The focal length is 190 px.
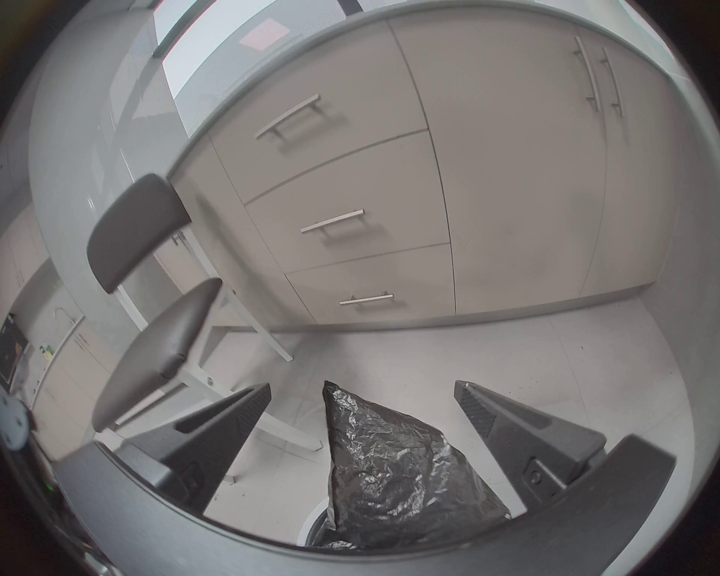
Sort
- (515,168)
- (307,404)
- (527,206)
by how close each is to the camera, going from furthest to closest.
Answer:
(307,404)
(527,206)
(515,168)

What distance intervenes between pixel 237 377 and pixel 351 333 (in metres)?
0.566

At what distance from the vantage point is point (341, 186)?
0.353m

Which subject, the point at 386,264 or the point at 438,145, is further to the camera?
the point at 386,264

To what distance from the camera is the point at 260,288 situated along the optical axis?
0.621m

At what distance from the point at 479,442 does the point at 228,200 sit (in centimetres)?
84.8

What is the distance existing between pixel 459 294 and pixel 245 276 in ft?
2.151

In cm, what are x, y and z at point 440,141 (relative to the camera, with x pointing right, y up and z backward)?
(13.5, 24.5, -26.2)

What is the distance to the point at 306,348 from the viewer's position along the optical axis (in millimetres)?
755

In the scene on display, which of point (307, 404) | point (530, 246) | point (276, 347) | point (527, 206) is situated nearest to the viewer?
point (527, 206)

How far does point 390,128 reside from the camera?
26.6 cm

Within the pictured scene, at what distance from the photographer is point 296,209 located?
15.90 inches

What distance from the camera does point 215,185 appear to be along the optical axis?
39.7 centimetres

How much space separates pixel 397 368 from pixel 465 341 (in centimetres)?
22.4

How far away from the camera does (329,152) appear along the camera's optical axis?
31.4 cm

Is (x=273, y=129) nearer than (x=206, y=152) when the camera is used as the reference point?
Yes

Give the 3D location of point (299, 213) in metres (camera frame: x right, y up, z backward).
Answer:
(-0.137, 0.167, -0.411)

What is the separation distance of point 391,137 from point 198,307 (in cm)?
46.6

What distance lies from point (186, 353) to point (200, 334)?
0.205 ft

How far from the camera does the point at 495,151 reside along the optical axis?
0.244 m

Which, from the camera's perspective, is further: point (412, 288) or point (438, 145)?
point (412, 288)

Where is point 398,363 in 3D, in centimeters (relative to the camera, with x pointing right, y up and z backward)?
(11.9, -23.3, -57.2)

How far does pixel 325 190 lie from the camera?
365mm
